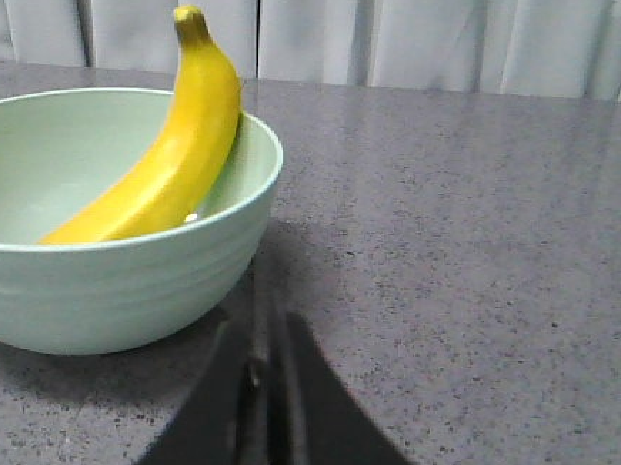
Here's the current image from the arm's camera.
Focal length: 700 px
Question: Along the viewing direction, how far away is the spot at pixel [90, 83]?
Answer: about 28.8 inches

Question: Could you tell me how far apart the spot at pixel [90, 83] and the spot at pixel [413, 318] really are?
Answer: about 19.0 inches

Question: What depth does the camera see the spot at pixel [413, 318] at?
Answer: about 16.0 inches

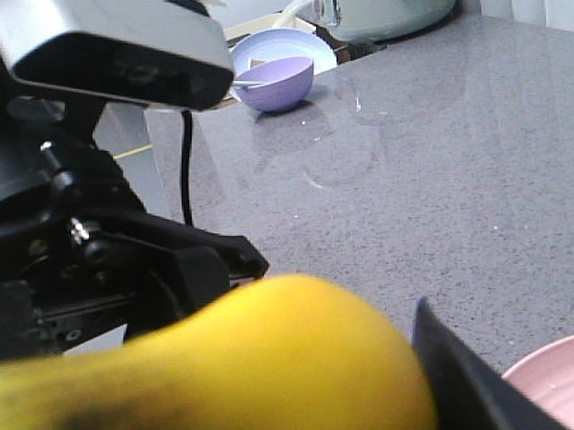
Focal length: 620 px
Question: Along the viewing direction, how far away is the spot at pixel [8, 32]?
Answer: about 5.9 inches

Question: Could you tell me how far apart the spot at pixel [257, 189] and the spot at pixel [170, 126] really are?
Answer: about 13.7 inches

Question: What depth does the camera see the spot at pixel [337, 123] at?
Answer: about 33.1 inches

